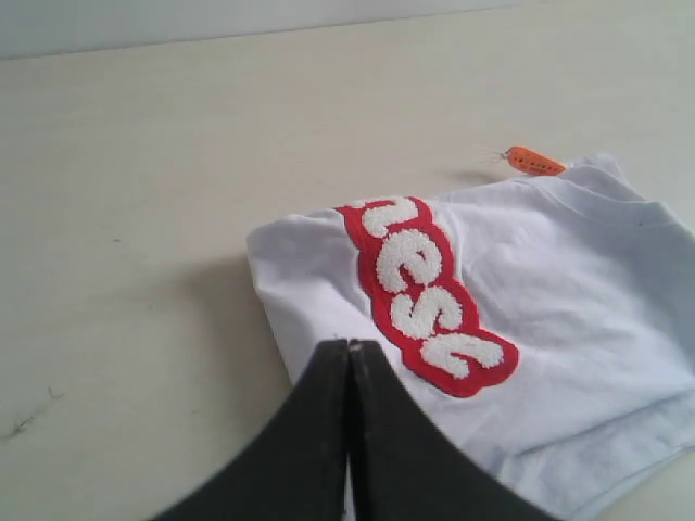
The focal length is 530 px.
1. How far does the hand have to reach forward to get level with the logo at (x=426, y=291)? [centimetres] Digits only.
20.7
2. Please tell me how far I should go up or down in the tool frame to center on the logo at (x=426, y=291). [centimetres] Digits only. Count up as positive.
-8.1
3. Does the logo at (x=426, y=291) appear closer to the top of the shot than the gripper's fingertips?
yes
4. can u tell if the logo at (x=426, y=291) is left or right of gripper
right
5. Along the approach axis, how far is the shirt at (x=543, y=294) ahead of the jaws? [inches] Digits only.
8.4
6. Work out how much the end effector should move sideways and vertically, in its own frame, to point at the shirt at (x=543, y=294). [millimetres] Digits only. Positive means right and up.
[127, -86]
